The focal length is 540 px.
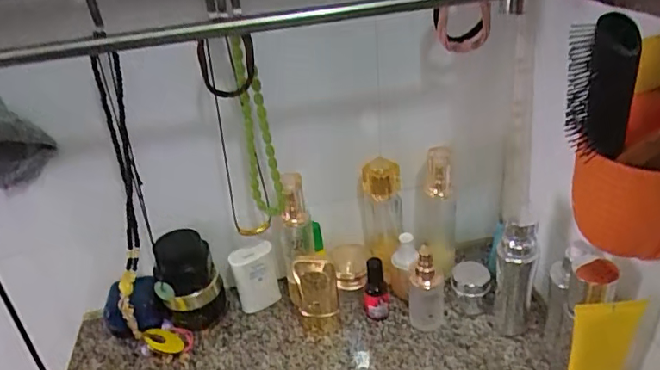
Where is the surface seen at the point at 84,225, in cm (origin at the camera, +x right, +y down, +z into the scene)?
(-30.4, 5.1, 67.0)

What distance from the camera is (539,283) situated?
69.7cm

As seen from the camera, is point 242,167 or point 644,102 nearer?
point 644,102

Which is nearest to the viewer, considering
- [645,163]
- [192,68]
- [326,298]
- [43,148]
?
[645,163]

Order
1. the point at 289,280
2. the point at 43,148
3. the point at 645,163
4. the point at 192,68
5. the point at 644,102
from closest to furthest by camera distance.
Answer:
1. the point at 645,163
2. the point at 644,102
3. the point at 192,68
4. the point at 43,148
5. the point at 289,280

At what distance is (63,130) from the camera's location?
59.3 cm

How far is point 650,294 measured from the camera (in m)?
0.48

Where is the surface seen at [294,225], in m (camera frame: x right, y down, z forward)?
(-0.043, 0.048, 0.657)

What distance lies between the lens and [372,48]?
59.7 centimetres

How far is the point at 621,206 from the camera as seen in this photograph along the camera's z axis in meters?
0.45

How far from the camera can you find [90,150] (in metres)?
0.59

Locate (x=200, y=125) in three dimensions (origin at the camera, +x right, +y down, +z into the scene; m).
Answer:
(-0.142, -0.066, 0.596)

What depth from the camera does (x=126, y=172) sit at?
57.3 cm

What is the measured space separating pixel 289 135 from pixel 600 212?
0.39 m

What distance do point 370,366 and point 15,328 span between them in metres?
0.45

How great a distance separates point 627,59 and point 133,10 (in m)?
0.50

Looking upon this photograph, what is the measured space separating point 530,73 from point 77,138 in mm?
522

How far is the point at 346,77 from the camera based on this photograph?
68.2 centimetres

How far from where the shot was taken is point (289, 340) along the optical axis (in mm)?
681

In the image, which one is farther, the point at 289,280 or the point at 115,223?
the point at 289,280

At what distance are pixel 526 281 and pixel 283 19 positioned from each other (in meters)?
0.40

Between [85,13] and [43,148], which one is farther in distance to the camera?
[43,148]

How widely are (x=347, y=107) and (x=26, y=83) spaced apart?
34.8 centimetres
